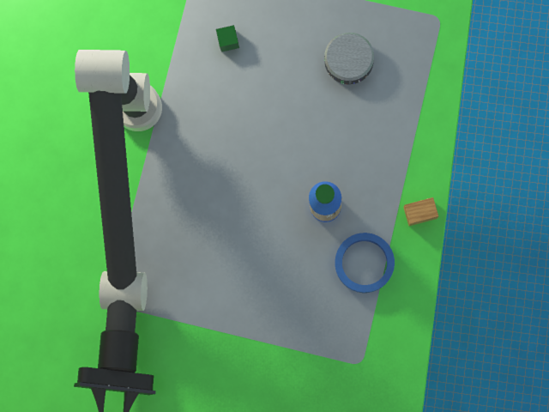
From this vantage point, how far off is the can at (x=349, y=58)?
The z-distance from the camera to the can at (x=349, y=58) is 6.3 ft.
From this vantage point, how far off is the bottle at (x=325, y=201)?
The z-distance from the camera to the bottle at (x=325, y=201) is 5.8 ft.
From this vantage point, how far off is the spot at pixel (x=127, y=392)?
The z-distance from the camera to the spot at pixel (x=127, y=392) is 6.0 ft.
